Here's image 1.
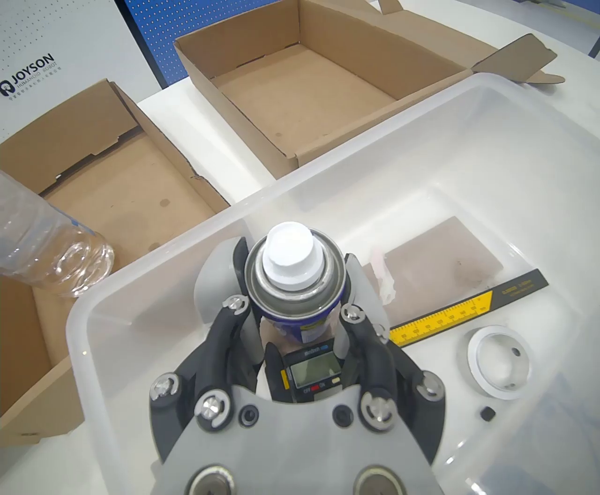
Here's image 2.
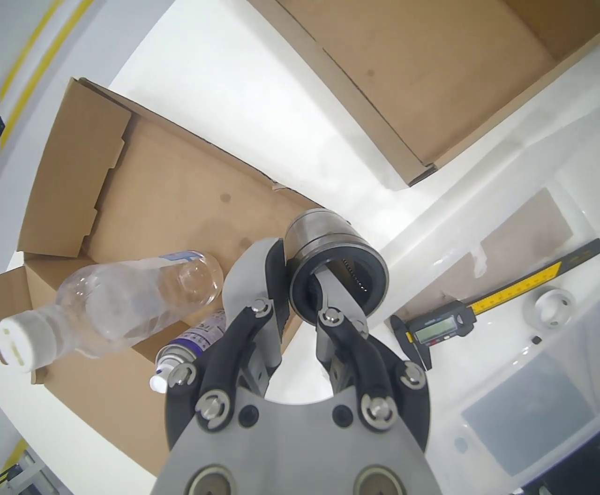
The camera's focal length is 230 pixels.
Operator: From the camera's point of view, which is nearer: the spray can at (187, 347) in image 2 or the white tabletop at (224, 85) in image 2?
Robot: The spray can sits closer.
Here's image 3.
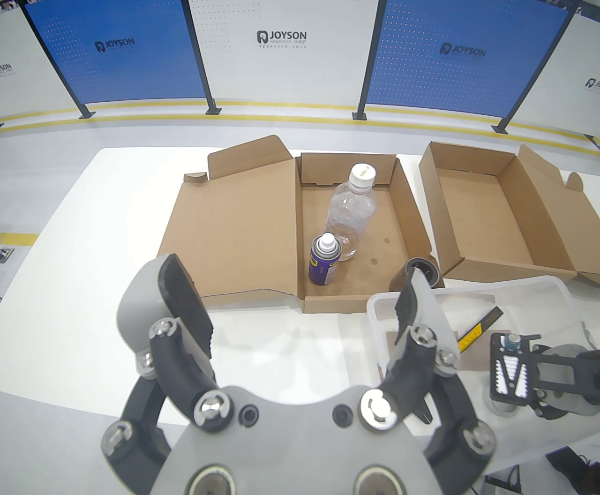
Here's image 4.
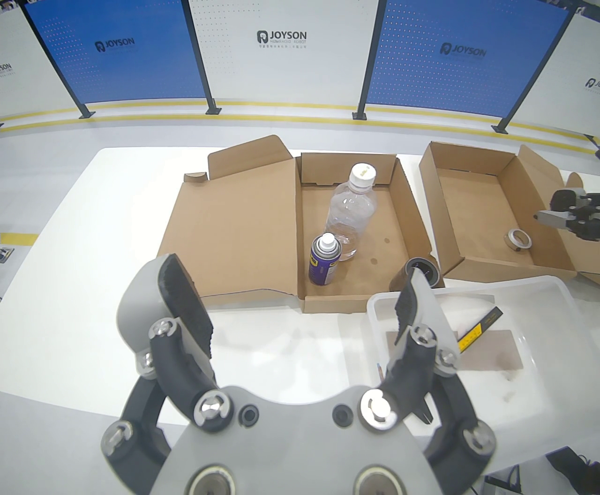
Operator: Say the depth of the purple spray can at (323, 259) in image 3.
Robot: Looks like 31.9 cm.
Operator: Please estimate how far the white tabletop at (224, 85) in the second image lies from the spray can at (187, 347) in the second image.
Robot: That's roughly 28.0 cm.
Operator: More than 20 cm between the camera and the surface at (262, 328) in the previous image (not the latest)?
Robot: Yes.
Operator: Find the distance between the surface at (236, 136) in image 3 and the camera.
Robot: Somewhere near 203.8 cm.
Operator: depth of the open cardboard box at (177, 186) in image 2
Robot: Approximately 26.7 cm.
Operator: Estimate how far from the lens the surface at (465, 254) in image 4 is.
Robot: 42.8 cm or so.
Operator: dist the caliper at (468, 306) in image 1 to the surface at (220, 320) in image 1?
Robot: About 17.9 cm, straight-line.
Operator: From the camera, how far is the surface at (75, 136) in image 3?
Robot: Approximately 212.1 cm.
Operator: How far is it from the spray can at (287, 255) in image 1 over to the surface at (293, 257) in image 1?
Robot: Best guess: 0.3 cm.
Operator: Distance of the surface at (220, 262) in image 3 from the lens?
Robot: Maybe 38.4 cm.
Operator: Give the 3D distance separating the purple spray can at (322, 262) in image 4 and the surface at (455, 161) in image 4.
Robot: That's roughly 47.3 cm.
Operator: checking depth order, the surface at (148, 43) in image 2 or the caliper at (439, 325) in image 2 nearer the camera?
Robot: That would be the caliper at (439, 325) in image 2.
